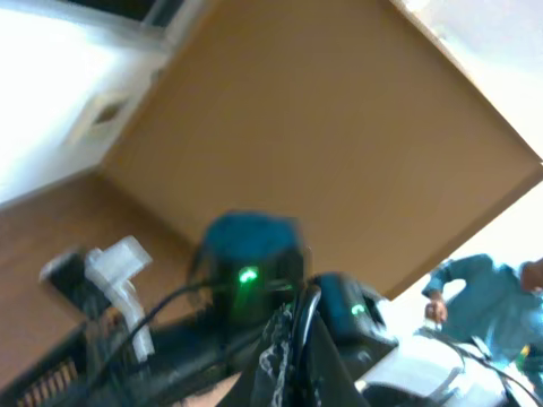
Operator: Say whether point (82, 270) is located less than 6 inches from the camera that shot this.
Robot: no
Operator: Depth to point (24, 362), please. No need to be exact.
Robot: 22 inches
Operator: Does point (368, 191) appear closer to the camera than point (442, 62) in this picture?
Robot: no
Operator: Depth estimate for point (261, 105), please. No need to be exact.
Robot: 35 inches
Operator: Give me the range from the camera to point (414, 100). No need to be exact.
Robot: 32 inches
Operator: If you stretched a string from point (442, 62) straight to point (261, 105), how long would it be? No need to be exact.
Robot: 16 inches
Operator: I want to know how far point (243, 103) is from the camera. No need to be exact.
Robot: 35 inches
